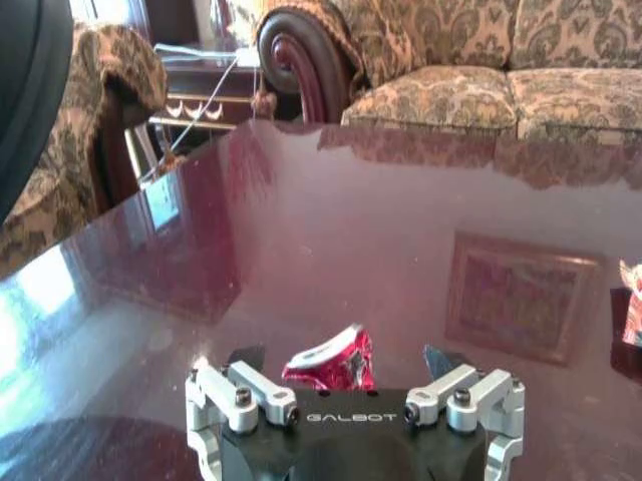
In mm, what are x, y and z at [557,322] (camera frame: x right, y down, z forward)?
(196, 48, 273)

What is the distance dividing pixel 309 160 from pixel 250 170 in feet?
0.333

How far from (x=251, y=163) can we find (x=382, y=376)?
1.342ft

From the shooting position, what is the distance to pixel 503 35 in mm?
1332

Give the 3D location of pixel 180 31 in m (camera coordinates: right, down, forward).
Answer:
(-0.959, -1.065, 2.134)

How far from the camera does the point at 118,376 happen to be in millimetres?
257

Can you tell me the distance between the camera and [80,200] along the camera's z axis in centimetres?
79.2

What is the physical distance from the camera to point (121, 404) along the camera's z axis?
23.8 cm

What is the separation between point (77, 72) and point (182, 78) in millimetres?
675

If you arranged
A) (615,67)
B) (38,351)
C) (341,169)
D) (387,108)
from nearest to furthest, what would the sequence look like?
1. (38,351)
2. (341,169)
3. (387,108)
4. (615,67)

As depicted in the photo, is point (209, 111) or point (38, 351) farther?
point (209, 111)

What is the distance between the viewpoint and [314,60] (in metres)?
1.098

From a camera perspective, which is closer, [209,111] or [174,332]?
[174,332]

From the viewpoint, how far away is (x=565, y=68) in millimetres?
1236

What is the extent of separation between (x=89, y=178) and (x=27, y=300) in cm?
57.4

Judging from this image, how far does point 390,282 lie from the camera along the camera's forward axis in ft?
1.058

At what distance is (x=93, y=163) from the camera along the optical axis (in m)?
0.808

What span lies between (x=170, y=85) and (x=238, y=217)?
1.286 m

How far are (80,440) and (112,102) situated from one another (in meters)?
0.805

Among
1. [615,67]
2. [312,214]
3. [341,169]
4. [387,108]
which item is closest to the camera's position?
[312,214]

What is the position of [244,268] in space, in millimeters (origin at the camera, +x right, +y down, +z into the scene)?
(-87, 18, 351)

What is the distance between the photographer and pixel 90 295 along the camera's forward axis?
0.332m
